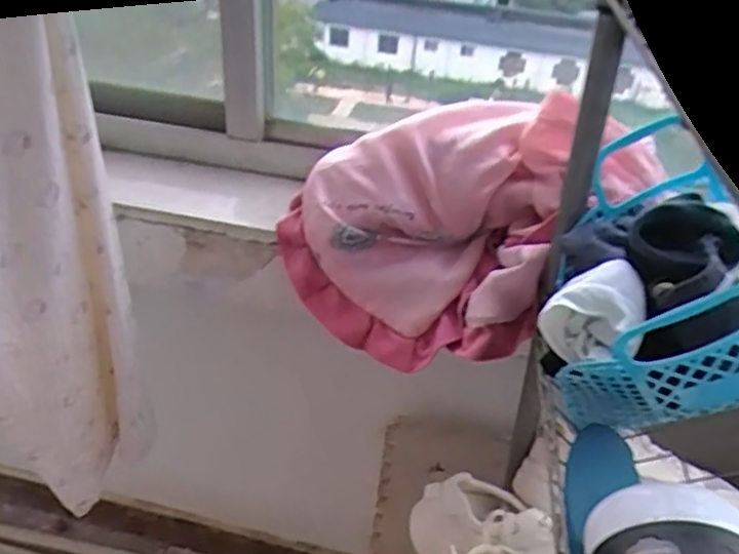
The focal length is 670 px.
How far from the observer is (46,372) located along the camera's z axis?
2.200 ft

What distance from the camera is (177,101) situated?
0.758 metres

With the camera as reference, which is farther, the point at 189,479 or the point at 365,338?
the point at 189,479

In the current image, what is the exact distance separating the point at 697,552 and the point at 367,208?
0.424 meters

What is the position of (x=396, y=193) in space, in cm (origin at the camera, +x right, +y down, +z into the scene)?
(2.9, -8.8, 70.3)

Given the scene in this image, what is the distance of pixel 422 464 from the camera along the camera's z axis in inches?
43.07

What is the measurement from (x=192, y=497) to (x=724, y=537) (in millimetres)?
1104

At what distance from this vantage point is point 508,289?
648 mm

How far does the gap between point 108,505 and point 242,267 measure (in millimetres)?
844

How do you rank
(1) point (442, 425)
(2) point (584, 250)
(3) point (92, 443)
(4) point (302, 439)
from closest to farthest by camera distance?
1. (2) point (584, 250)
2. (3) point (92, 443)
3. (1) point (442, 425)
4. (4) point (302, 439)

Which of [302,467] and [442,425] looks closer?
[442,425]

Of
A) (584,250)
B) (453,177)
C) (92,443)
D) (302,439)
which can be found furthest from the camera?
(302,439)

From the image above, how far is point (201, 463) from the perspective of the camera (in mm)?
1250

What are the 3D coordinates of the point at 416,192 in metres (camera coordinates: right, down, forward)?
(0.049, -0.089, 0.702)

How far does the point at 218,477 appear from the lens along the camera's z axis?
4.193 feet

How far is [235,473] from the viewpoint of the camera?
1272 millimetres

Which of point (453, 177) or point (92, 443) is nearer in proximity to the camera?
point (453, 177)

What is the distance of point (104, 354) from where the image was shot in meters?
0.774

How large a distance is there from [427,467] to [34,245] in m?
0.713

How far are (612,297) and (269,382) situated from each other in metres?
0.660

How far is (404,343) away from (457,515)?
0.666 feet

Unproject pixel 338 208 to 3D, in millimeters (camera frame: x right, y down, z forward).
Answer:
(-33, -72, 706)

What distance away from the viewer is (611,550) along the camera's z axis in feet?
1.411
